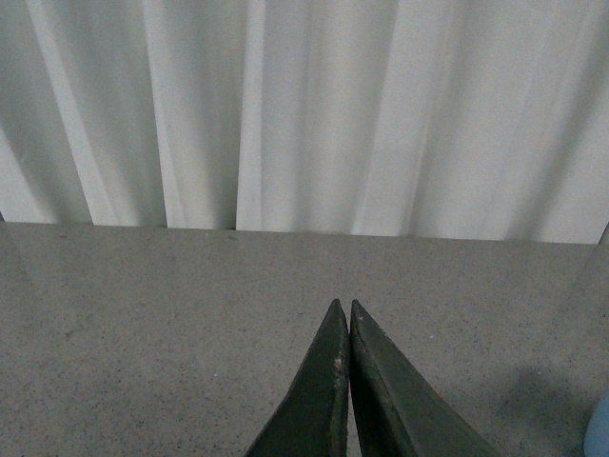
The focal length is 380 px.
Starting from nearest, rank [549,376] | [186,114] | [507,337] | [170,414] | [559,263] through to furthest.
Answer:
[170,414] < [549,376] < [507,337] < [186,114] < [559,263]

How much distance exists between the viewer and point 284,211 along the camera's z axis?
0.639 meters

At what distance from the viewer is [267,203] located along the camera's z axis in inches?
24.70

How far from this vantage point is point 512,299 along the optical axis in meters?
0.528

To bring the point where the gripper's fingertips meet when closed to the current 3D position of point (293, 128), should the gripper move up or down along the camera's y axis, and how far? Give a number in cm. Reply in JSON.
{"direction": "up", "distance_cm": 17.7}

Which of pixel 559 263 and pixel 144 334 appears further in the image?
pixel 559 263

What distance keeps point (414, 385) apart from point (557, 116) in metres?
0.647

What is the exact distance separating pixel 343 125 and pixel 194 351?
375mm

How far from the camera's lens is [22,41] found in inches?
20.11

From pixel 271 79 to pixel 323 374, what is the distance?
50.3cm

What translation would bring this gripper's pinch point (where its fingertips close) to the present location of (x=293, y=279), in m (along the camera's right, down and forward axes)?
(-0.024, 0.044, 0.449)

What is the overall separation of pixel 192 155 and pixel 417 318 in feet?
1.301

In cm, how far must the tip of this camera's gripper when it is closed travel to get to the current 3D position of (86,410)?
37.4

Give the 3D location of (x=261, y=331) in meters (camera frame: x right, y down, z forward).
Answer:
(-0.052, 0.118, 0.460)

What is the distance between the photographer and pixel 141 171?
0.629 meters

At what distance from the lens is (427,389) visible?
2.69 inches

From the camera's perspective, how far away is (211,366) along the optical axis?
1.359ft

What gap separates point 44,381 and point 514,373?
0.504 metres

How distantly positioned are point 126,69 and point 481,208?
59.6cm

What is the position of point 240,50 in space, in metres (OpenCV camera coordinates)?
(-0.088, -0.253, 0.523)

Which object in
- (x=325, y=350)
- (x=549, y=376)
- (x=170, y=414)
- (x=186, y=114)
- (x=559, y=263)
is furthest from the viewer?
(x=559, y=263)

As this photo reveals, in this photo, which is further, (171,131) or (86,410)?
(171,131)

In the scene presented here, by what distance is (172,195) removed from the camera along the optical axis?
0.615 m

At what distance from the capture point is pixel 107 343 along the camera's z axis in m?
0.436

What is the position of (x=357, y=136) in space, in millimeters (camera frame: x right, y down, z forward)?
(81, -148, 578)

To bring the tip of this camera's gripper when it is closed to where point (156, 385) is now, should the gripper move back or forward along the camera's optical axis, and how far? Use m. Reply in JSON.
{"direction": "forward", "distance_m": 0.290}
